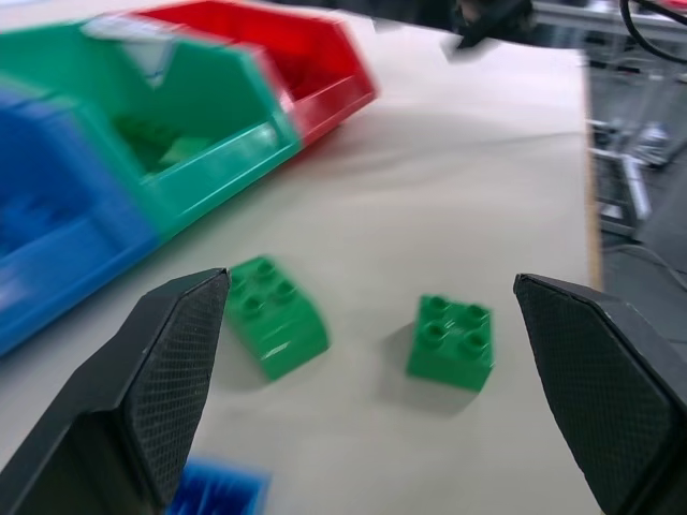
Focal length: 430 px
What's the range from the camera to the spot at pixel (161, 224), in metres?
0.191
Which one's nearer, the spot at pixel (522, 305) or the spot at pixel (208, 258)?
spot at pixel (522, 305)
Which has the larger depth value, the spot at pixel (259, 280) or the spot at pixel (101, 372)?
spot at pixel (259, 280)
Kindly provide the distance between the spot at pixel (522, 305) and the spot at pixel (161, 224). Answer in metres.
0.156
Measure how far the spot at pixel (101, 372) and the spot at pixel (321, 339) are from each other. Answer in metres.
0.119
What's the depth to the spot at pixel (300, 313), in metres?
0.176
